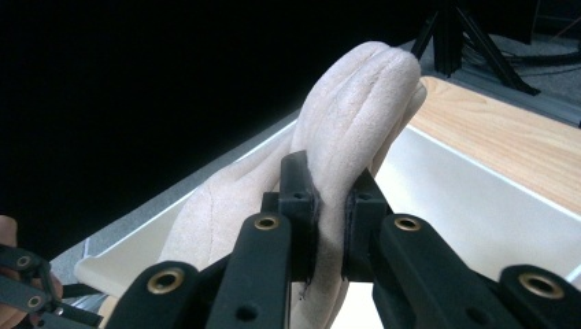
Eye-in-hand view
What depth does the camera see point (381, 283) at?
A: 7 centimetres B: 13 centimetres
A
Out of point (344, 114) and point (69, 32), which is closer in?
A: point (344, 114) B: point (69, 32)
A
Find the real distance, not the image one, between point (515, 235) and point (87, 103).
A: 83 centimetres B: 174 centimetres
A
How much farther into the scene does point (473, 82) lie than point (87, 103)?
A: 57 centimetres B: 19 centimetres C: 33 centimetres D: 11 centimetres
A
